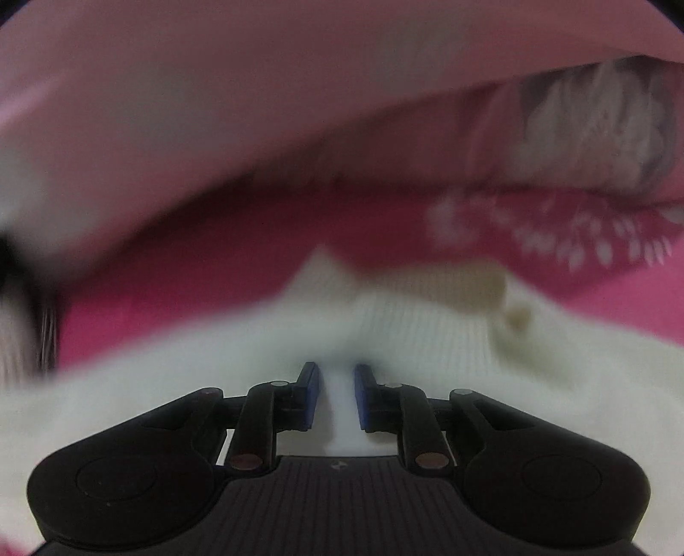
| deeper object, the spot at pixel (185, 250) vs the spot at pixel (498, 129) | The spot at pixel (185, 250) |
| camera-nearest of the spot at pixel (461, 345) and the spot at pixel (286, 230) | The spot at pixel (461, 345) |
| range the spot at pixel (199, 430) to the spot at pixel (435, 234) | 15.4 cm |
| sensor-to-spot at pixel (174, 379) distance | 14.1 cm |
